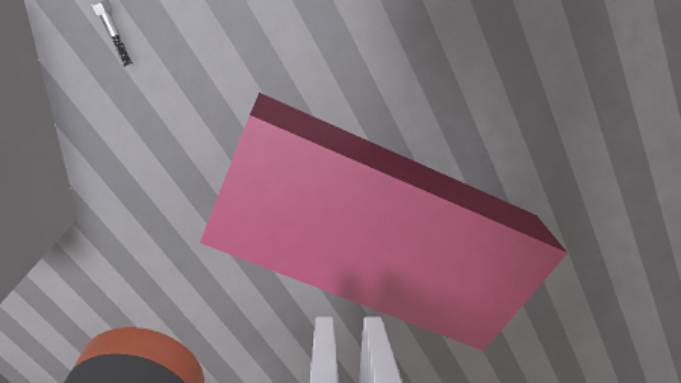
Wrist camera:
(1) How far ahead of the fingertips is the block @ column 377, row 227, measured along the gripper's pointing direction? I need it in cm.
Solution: I'd say 3.2cm.
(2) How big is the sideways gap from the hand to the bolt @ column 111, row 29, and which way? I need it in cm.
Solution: 6.5cm left to line up with the bolt @ column 111, row 29.
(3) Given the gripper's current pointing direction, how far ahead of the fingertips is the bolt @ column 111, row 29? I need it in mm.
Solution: Roughly 54mm ahead of the tips.
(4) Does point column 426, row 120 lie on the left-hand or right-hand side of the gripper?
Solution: It's right for point column 426, row 120.
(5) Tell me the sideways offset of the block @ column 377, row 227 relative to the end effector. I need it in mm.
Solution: It's 10mm right.
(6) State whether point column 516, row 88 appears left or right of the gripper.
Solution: Right!
